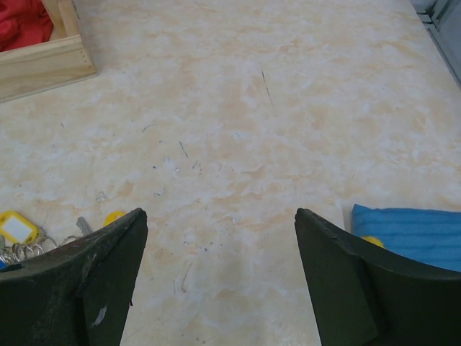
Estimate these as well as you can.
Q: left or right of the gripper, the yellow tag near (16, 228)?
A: left
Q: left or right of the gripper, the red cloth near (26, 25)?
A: left
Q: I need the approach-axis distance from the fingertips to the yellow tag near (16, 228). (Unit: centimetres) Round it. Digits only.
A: 5
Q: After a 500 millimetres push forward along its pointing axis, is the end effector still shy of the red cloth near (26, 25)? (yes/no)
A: No.
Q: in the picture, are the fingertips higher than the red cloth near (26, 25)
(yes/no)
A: No.
